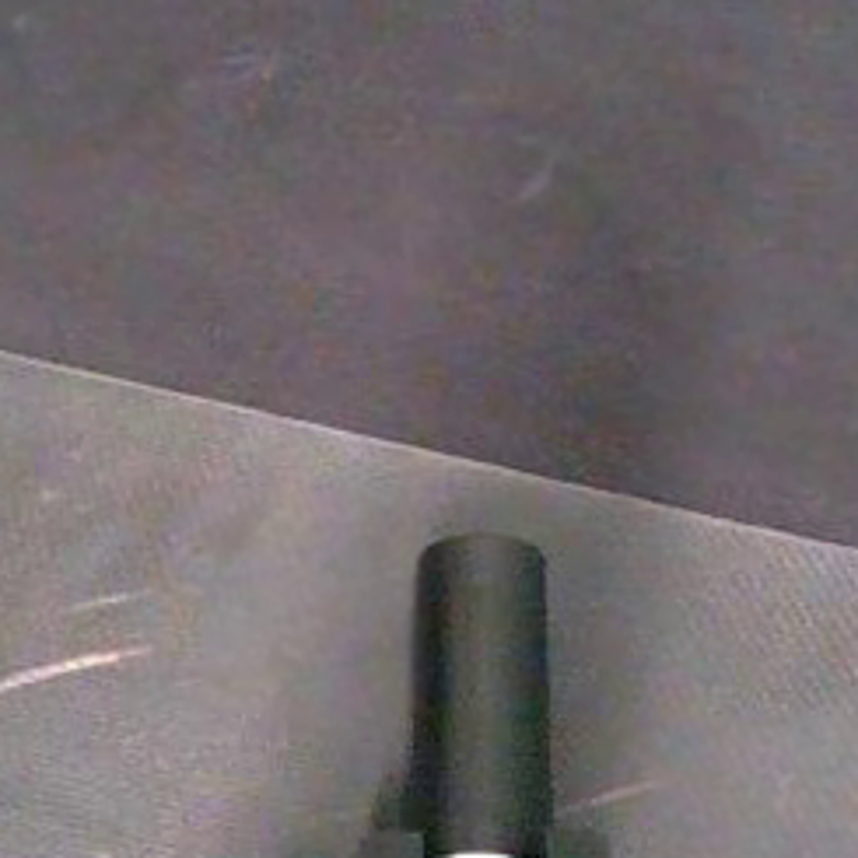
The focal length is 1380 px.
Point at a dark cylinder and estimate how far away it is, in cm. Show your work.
Position in the image: (485, 681)
Opposite edges: (479, 536), (489, 851)
Span in the image = sqrt((489 - 479)^2 + (851 - 536)^2) = 315 px
True span ≈ 3.8 cm
Depth = focal length * true span / span in the image = 1380 * 3.8 / 315 = 16.6 cm
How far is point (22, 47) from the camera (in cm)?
28.1
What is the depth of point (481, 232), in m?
0.256
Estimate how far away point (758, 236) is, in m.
0.258
